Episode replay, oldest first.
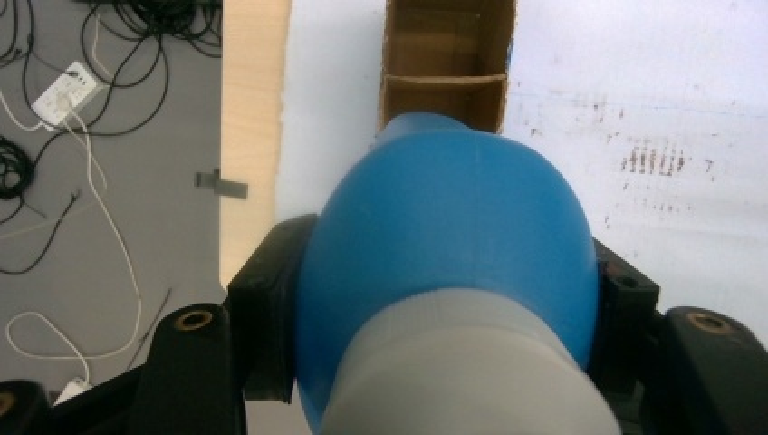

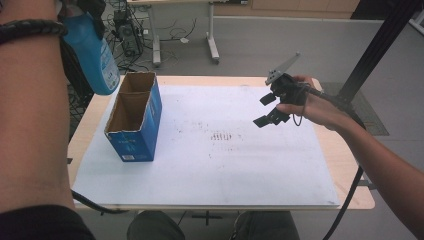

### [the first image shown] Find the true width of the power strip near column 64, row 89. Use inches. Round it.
4 inches

